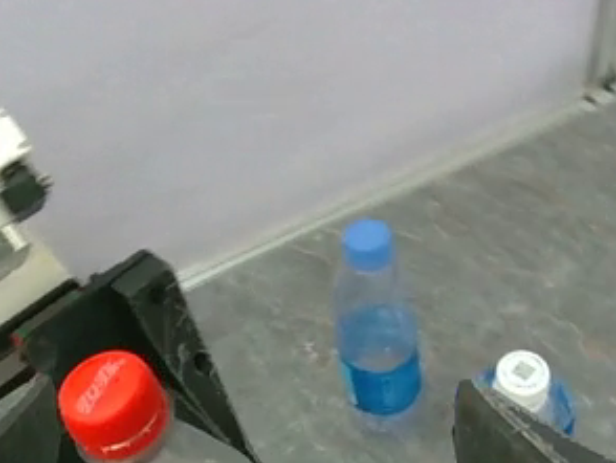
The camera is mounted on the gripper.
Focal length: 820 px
How far apart, point to point, are the spot at <558, 292> and the spot at <160, 239>, in cm? Answer in a sentence.

Measured in 3D, the distance from the spot at <558, 292> to the spot at <160, 239> is 40.6 centimeters.

What depth does the camera see the spot at <160, 239> at, in cm? Answer in a sentence.

Measured from the camera, the spot at <160, 239> is 87.2 centimeters away.

Which has the larger distance to the camera, the spot at <466, 170> or the spot at <438, 434>? Answer in a sentence.

Between the spot at <466, 170> and the spot at <438, 434>, the object deeper in the scene is the spot at <466, 170>.

The spot at <558, 292> — depth, in cm? Answer in a sentence.

The estimated depth of the spot at <558, 292> from the camera is 77.0 centimeters.

how far is it the spot at <608, 105> to the spot at <124, 311>
[cm] Answer in a sentence.

Going straight from the spot at <608, 105> to the spot at <124, 311> covers 77.3 centimeters.

Distance of the spot at <124, 311> from the lens, in cm? Answer in a sentence.

The spot at <124, 311> has a depth from the camera of 30.8 centimeters.

